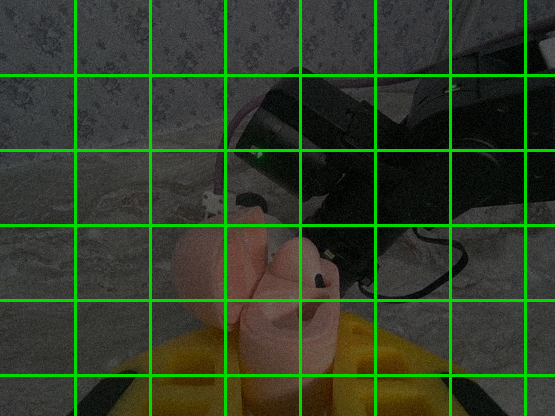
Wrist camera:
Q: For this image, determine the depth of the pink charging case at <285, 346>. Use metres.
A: Seen from the camera, the pink charging case at <285, 346> lies at a depth of 0.062 m.
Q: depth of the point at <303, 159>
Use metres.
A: From the viewpoint of this photo, the point at <303, 159> is 0.201 m away.
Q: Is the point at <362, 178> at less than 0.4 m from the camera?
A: Yes.
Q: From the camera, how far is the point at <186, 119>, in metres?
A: The z-distance from the camera to the point at <186, 119> is 0.589 m.
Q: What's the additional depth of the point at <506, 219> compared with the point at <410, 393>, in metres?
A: In this image, the point at <506, 219> is behind the point at <410, 393> by roughly 0.421 m.
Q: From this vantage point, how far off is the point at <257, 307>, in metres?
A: The image puts the point at <257, 307> at a depth of 0.072 m.
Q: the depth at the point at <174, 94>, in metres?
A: From where the picture was taken, the point at <174, 94> is about 0.550 m away.
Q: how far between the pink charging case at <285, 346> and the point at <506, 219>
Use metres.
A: In the real scene, the pink charging case at <285, 346> and the point at <506, 219> are separated by 0.531 m, point to point.
